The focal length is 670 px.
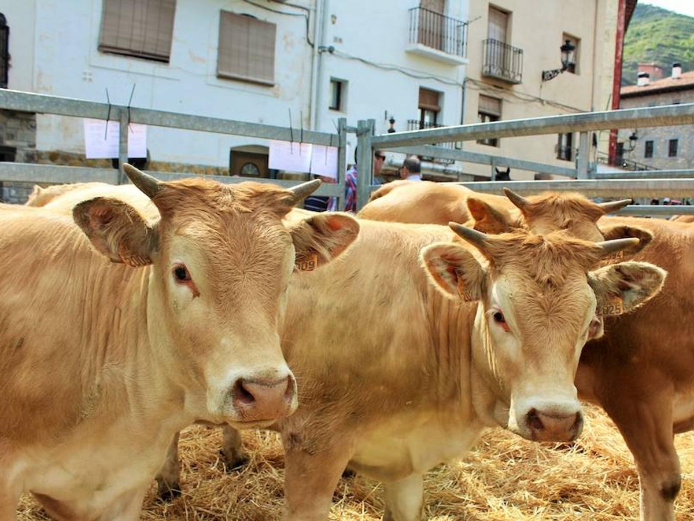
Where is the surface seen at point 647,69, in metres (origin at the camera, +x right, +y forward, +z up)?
(27.68, 61.24, 17.61)

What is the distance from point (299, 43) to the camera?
18561mm

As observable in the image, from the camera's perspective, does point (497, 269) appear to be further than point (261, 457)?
No

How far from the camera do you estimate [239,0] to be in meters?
17.6

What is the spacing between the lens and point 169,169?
15766 millimetres

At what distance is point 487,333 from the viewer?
2906mm

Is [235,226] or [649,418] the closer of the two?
[235,226]

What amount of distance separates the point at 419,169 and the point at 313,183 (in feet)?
17.1

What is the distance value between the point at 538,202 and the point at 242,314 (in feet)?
5.92

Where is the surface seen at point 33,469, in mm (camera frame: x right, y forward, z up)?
(-1160, 2508, -773)

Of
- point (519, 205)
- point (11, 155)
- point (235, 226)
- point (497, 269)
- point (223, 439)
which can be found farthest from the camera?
point (11, 155)

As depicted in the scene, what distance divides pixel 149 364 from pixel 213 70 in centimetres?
1557

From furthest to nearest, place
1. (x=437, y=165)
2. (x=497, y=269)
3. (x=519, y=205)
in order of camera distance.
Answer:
(x=437, y=165)
(x=519, y=205)
(x=497, y=269)

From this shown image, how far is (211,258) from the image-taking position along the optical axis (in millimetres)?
2271

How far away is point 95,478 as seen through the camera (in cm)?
260

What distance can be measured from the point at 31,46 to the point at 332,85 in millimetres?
8161

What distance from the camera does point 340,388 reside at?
9.78 ft

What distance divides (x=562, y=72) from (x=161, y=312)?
2563cm

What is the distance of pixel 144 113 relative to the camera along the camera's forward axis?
17.6ft

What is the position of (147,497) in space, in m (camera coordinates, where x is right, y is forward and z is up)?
(-1.22, 4.12, -1.45)

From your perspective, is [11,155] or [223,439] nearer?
[223,439]

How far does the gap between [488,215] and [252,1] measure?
632 inches

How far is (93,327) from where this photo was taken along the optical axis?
8.76 ft
